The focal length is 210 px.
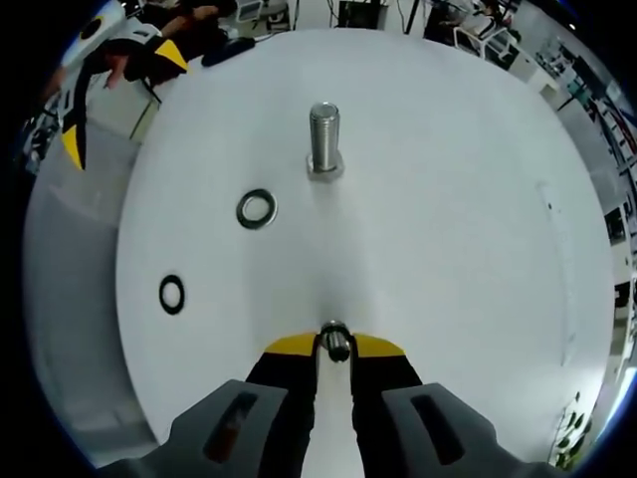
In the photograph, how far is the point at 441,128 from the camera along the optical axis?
0.197 m

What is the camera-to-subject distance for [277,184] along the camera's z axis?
17.4 cm

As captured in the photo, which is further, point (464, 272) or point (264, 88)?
point (264, 88)

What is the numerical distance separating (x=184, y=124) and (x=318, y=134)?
0.212 m

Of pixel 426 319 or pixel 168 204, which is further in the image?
pixel 168 204

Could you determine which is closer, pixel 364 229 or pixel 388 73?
pixel 364 229

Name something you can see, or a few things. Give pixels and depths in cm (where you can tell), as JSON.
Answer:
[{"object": "small bolt", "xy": [335, 341]}, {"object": "large bolt", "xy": [325, 138], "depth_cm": 13.0}, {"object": "washers", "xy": [170, 294], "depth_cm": 14.9}]

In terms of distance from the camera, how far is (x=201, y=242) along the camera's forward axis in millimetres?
161

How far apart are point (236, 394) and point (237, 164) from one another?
18.7 cm

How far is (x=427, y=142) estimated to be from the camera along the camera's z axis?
19.0 cm

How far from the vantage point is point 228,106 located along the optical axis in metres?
0.204

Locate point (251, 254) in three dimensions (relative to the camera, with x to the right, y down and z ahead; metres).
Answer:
(-0.059, 0.009, 0.159)

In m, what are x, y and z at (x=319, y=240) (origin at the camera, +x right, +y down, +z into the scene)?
(-0.005, -0.002, 0.162)

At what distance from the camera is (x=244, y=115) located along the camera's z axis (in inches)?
7.81

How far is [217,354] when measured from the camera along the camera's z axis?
0.138 meters

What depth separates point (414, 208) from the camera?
170mm

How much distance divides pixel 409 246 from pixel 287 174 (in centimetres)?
12.0

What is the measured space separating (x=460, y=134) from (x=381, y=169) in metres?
0.135
